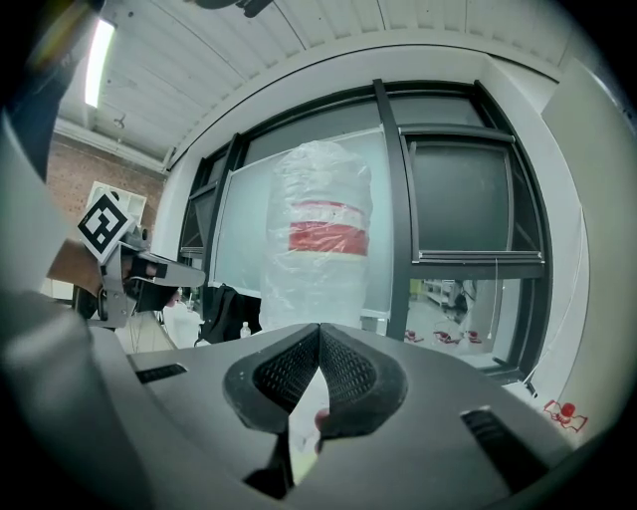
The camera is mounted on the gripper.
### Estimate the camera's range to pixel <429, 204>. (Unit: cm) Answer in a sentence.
The distance from the camera to pixel <429, 204> is 71 cm.

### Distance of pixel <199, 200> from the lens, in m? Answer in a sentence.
Seen from the camera, pixel <199, 200> lies at a depth of 1.73 m.

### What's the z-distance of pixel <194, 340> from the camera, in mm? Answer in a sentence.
The z-distance from the camera to pixel <194, 340> is 897 mm.

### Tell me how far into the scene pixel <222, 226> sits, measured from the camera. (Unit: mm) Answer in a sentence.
Pixel <222, 226> sits 1409 mm from the camera.

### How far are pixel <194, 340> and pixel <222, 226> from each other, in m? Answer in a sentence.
A string stretched from pixel <194, 340> to pixel <222, 226> would measure 1.09 m.

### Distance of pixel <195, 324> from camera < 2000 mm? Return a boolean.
True

